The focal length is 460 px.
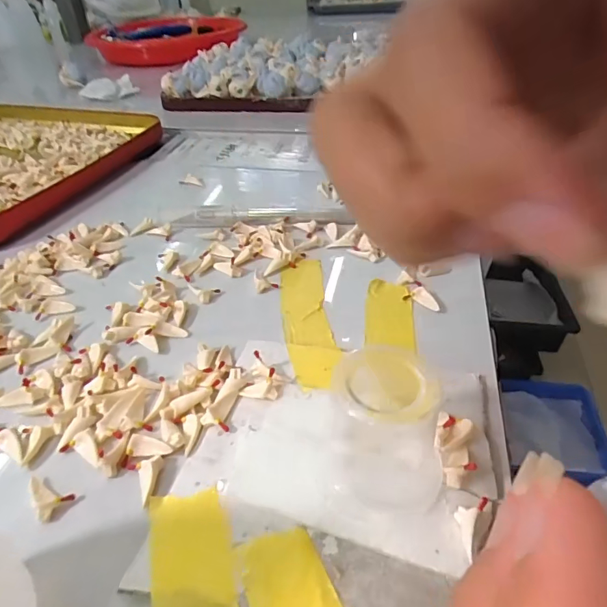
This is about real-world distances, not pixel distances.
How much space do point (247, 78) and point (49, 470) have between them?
37.6 centimetres

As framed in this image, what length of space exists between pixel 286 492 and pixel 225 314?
0.307ft

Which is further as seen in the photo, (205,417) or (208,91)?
(208,91)

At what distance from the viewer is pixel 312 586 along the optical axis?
4.45 inches

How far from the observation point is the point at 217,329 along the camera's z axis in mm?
197

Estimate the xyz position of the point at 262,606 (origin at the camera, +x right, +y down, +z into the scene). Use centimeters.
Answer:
(-1.0, 7.2, 11.0)

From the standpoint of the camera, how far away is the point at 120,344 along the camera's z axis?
189 mm

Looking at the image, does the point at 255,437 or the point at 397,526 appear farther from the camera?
the point at 255,437

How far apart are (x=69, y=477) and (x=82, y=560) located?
0.029m

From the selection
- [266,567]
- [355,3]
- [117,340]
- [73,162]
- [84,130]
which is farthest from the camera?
[355,3]

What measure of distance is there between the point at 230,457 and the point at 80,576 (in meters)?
0.048

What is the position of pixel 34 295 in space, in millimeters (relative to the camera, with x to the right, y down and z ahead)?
(-127, -4, 215)

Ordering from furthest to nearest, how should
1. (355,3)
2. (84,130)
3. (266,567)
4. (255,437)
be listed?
(355,3) > (84,130) > (255,437) > (266,567)

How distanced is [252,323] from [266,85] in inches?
11.69

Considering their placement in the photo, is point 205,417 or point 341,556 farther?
point 205,417

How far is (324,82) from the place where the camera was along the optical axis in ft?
1.409

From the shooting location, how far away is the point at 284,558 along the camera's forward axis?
0.118 metres

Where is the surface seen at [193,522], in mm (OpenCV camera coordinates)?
(-30, 60, 125)

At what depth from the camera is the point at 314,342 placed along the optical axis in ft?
0.600

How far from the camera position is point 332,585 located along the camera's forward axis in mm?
114

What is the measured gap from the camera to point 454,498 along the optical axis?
128 millimetres

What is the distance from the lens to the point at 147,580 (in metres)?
0.116

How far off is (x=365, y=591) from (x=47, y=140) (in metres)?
0.410
